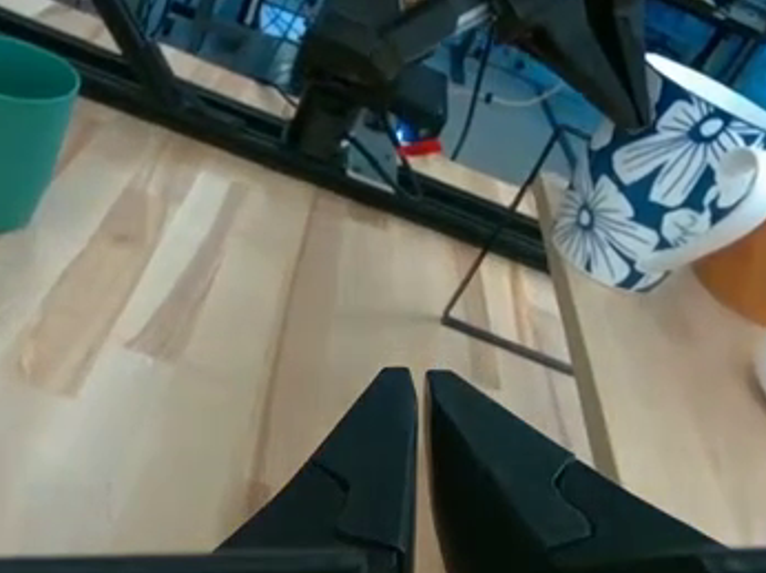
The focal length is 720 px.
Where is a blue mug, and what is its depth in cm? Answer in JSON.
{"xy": [676, 189], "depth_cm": 35.0}
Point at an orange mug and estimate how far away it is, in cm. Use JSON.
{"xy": [760, 275], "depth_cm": 41.2}
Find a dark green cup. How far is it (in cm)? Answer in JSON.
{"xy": [3, 113], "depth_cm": 38.9}
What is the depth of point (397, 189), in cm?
68.0
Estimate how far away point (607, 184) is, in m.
0.371
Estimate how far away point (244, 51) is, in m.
2.794
